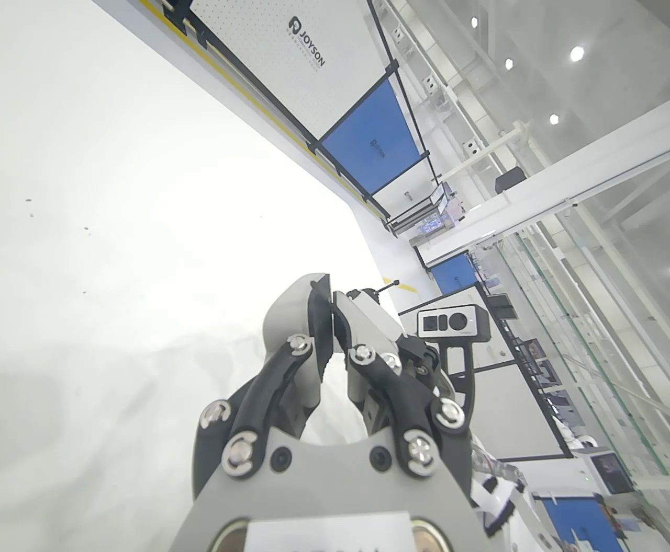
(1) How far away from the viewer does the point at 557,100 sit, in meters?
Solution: 3.585 m, roughly.
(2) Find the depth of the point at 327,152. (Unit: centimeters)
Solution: I'd say 246.3 cm.
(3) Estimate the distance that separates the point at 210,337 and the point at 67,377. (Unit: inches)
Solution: I'd say 3.5 in.
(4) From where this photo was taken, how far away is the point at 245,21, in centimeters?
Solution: It's about 139.2 cm away.
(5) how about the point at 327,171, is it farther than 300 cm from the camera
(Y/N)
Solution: N.
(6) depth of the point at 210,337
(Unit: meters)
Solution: Maybe 0.207 m.
